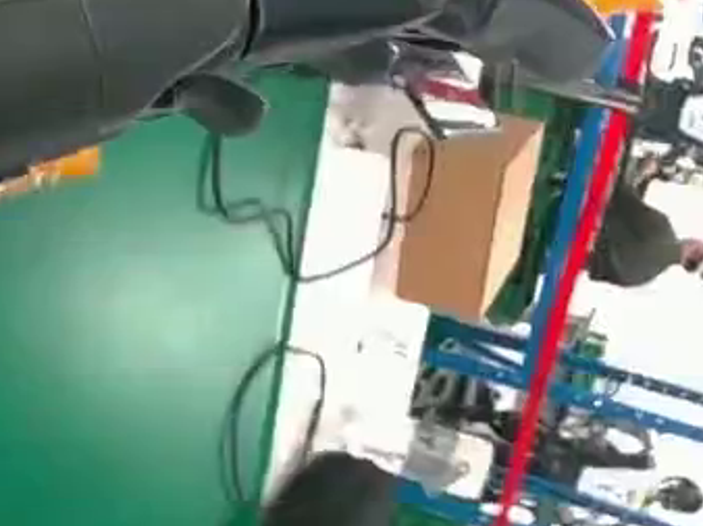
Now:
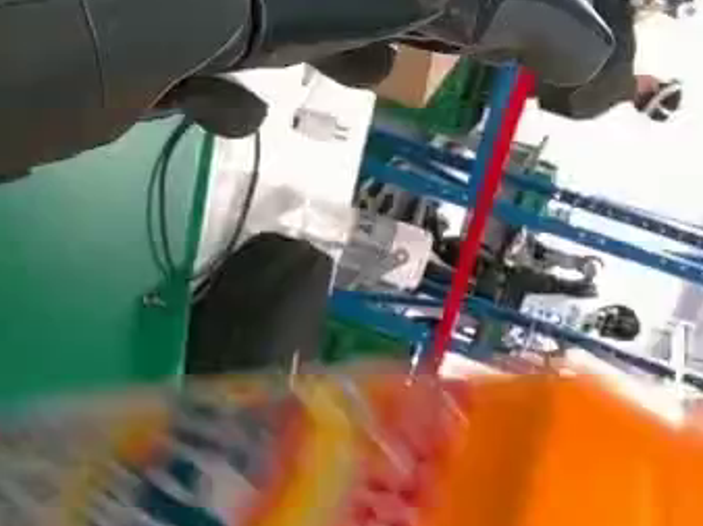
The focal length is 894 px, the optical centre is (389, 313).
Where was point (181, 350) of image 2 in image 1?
out of view
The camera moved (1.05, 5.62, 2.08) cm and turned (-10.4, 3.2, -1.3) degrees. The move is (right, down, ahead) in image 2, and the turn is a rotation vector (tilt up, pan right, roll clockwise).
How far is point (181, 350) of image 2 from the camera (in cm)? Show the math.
Same point in image 1: out of view, so can't triangulate
Estimated depth ≈ 81.0 cm
